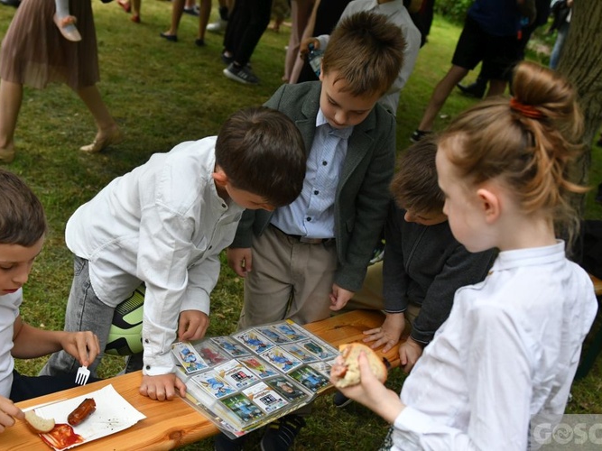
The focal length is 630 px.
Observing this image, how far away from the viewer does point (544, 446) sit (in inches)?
116

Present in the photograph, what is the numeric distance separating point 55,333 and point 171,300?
1.27 feet

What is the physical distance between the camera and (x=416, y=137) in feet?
21.9

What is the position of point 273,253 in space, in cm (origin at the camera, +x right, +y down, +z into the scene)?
(-12, 12, 264)

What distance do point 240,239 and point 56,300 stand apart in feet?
4.23

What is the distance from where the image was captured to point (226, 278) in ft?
12.8

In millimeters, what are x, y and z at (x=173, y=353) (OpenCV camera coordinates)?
(-434, 435, 2152)

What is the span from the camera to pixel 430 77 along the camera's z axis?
9656mm

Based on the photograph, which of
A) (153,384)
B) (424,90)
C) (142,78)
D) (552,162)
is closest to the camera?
(552,162)

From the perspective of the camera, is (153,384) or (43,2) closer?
(153,384)

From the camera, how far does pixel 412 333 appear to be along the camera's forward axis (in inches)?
99.4

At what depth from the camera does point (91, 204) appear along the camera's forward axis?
2.31m

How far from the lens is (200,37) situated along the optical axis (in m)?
8.14

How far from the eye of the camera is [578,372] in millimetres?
3648

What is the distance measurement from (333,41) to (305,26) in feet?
14.5

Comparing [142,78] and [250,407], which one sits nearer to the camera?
[250,407]

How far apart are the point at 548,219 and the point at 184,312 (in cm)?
130

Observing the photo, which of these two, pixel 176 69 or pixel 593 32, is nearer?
pixel 593 32

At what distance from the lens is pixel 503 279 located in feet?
4.54

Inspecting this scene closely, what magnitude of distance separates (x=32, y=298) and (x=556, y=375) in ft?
8.64

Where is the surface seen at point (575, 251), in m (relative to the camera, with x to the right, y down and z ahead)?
(1.58, 0.15, 3.61)

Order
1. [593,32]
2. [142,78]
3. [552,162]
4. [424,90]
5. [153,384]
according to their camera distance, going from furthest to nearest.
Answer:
[424,90], [142,78], [593,32], [153,384], [552,162]

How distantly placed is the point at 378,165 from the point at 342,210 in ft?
0.75
